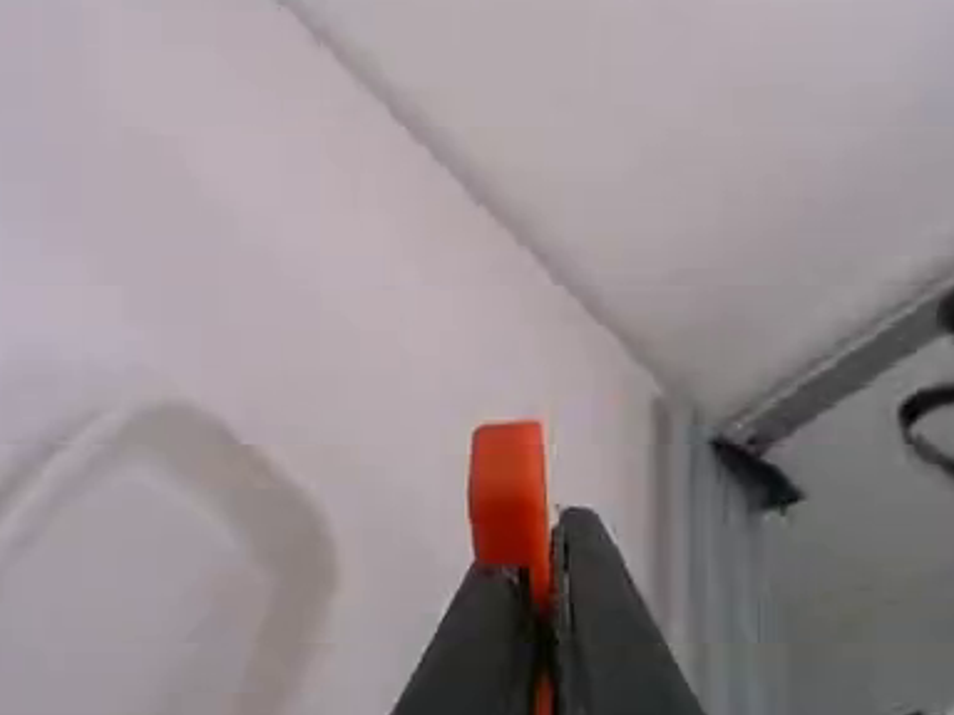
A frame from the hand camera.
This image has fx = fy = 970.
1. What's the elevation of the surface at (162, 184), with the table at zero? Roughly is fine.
Its height is 0 cm.
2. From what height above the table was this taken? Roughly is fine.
It's 38 cm up.
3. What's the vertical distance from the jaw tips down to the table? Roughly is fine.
The drop is 33 cm.
